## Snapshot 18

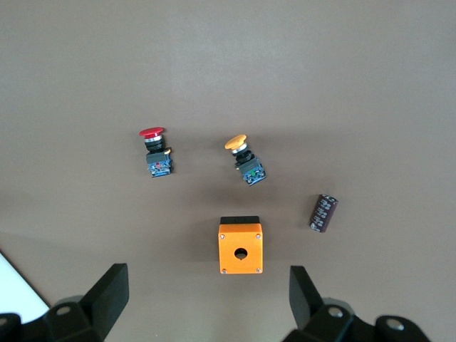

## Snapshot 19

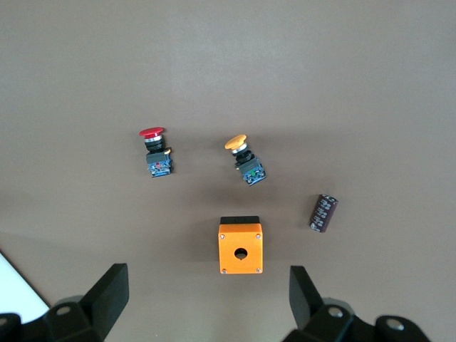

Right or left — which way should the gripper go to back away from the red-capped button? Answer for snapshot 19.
right
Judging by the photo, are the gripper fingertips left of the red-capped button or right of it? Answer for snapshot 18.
right
